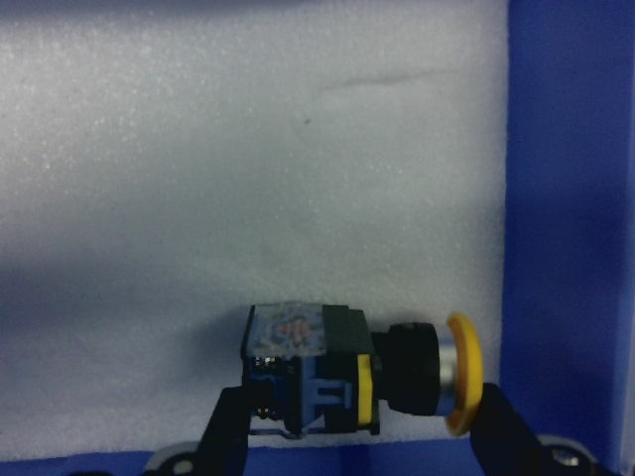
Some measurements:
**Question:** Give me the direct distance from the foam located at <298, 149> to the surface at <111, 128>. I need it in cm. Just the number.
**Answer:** 6.3

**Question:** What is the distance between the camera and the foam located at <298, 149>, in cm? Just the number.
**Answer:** 15.8

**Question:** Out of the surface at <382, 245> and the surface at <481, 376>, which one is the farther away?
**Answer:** surface at <382, 245>

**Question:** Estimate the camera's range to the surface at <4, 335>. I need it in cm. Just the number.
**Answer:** 16.8

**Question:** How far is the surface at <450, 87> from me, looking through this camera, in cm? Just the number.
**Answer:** 15.5

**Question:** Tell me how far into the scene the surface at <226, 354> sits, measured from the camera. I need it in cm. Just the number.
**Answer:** 17.1

